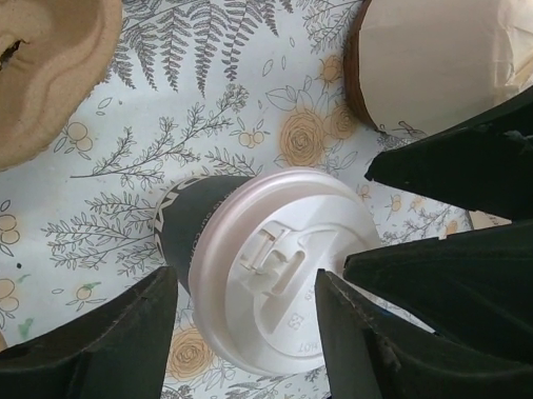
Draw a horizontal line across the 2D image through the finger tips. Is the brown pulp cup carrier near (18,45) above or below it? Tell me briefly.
The brown pulp cup carrier near (18,45) appears above the finger tips in the 2D image.
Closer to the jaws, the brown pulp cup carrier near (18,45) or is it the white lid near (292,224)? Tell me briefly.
My pick is the white lid.
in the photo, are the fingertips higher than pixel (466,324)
Yes.
